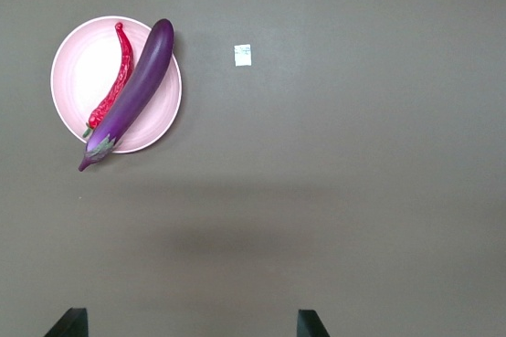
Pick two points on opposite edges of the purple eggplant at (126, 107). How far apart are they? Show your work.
True span ≈ 22.3 cm
Edge pixels: (95, 162), (172, 27)
Apparent span = √((172 - 95)² + (162 - 27)²) = 155 px
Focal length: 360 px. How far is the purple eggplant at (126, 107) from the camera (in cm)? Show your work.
Distance from the camera = focal length × true span / apparent span = 360 × 22.3 / 155 = 51.8 cm
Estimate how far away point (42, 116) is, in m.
0.565
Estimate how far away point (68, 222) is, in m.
0.599
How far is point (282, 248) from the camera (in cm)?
58.7
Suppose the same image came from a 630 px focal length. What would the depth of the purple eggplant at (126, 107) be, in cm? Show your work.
Distance from the camera = focal length × true span / apparent span = 630 × 22.3 / 155 = 90.6 cm
